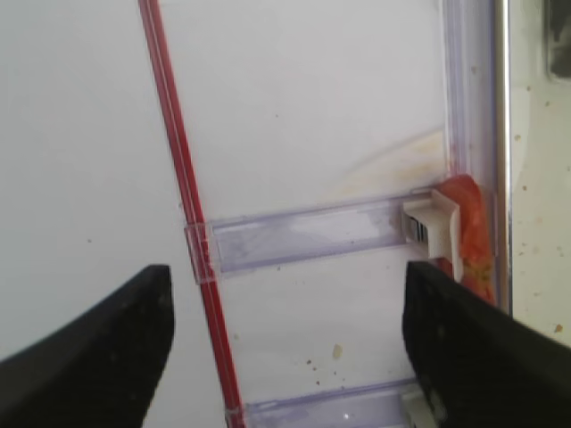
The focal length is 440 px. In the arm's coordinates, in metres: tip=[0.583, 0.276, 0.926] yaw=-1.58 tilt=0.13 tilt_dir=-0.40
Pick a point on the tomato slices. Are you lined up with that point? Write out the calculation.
Tomato slices: pixel (472, 234)
Going straight down, the gripper lands at: (273, 178)
Error right in the picture: about 0.097 m
Error up in the picture: about -0.018 m
Picture right, in the arm's axes = (cos(yaw), sin(yaw)) = (cos(-1.58), sin(-1.58)) = (-0.009, -1.000)
Picture up, in the arm's axes = (-sin(yaw), cos(yaw)) = (1.000, -0.009)
Move = error right * picture right + error up * picture up = 0.097 * (-0.009, -1.000) + (-0.018) * (1.000, -0.009) = (-0.019, -0.097) m
New position = tip + move = (0.583, 0.276) + (-0.019, -0.097) = (0.564, 0.179) m
Distance to move = sqrt((-0.019)^2 + (-0.097)^2) = 0.099 m
Lined up (within 0.02 m)? 0.099 >= 0.02, so no
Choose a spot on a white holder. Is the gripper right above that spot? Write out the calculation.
White holder: pixel (433, 230)
Going straight down, the gripper lands at: (273, 178)
Error right in the picture: about 0.082 m
Error up in the picture: about -0.020 m
Picture right, in the arm's axes = (cos(yaw), sin(yaw)) = (cos(-1.58), sin(-1.58)) = (-0.009, -1.000)
Picture up, in the arm's axes = (-sin(yaw), cos(yaw)) = (1.000, -0.009)
Move = error right * picture right + error up * picture up = 0.082 * (-0.009, -1.000) + (-0.020) * (1.000, -0.009) = (-0.021, -0.082) m
New position = tip + move = (0.583, 0.276) + (-0.021, -0.082) = (0.562, 0.194) m
Distance to move = sqrt((-0.021)^2 + (-0.082)^2) = 0.085 m
Lined up (within 0.02 m)? 0.085 >= 0.02, so no
